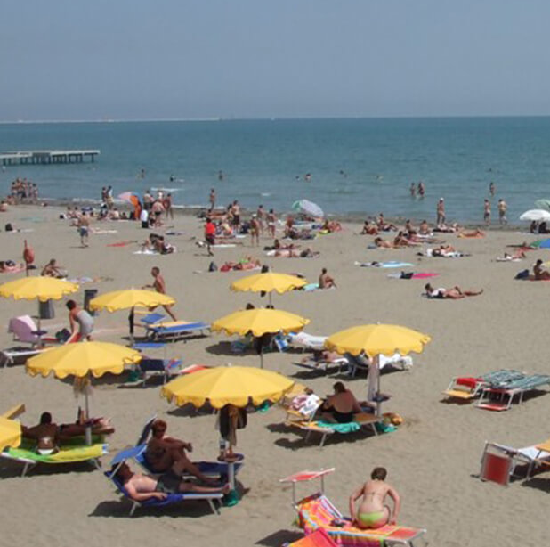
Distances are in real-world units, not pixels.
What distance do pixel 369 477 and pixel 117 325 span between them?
9.55 m

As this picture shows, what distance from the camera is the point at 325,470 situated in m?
9.06

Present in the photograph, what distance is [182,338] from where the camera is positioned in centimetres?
1755

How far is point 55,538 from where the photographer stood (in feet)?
29.2

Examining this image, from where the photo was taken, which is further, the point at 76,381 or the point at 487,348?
the point at 487,348

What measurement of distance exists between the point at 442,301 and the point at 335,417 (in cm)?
963

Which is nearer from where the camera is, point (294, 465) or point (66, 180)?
point (294, 465)

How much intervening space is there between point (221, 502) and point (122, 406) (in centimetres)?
410

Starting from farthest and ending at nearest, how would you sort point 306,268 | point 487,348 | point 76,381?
point 306,268 → point 487,348 → point 76,381

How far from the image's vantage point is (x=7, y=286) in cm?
1595

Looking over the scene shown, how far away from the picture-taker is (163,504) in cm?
937

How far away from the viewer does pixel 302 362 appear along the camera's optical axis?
50.6ft

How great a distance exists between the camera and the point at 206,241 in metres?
29.9

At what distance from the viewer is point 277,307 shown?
811 inches

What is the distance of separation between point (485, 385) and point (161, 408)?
4.51 m

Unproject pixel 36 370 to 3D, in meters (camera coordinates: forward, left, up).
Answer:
(11.14, 2.79, -1.13)

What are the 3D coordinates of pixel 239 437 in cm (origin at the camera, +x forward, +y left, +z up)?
(1182, 44, -204)

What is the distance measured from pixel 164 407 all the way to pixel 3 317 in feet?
25.5

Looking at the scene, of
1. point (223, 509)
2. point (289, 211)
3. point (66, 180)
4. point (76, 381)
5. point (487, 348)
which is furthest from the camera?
point (66, 180)

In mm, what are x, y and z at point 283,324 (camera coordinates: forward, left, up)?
(13336, -119, -719)

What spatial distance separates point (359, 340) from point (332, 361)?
3.18 meters

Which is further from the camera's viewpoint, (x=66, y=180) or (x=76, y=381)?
(x=66, y=180)

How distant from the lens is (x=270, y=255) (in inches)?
1135
